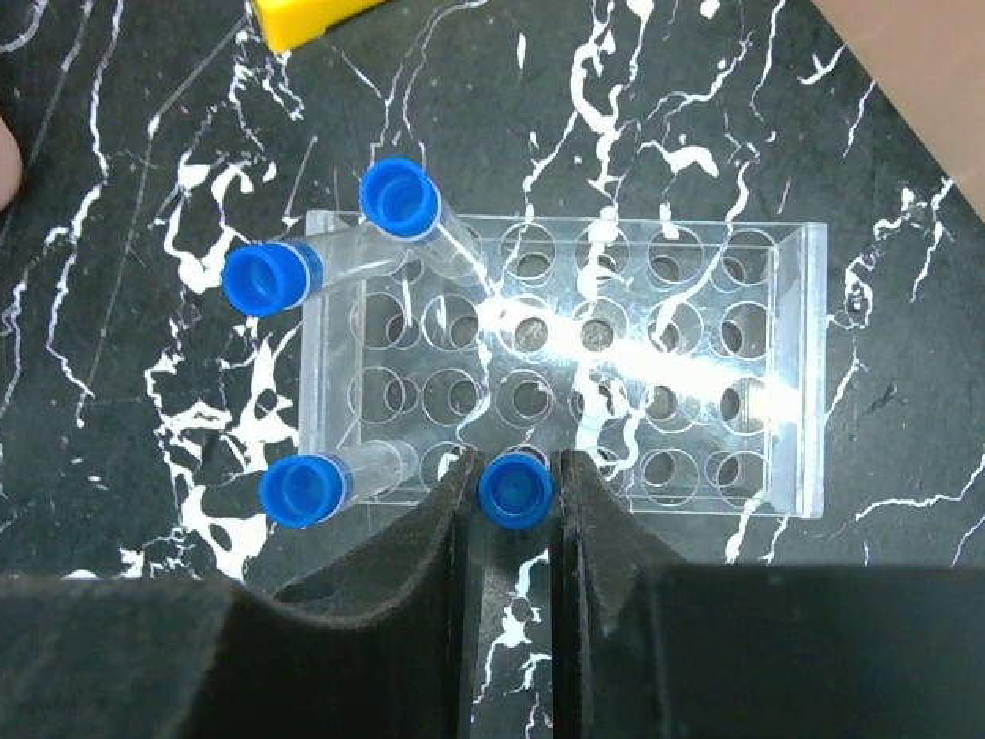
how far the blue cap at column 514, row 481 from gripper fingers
Close to 2.4 cm.
